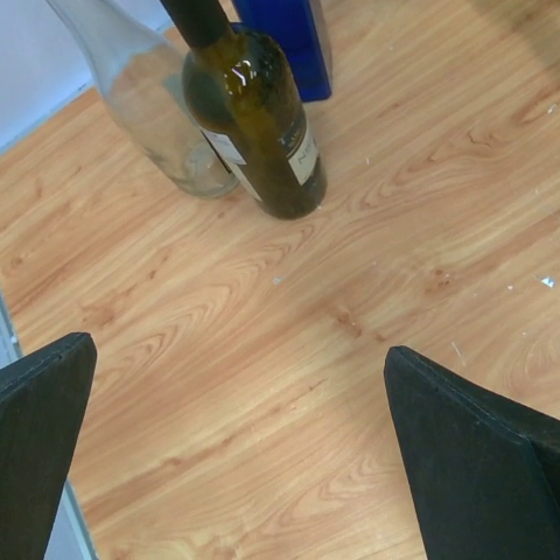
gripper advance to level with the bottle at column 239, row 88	9 in.
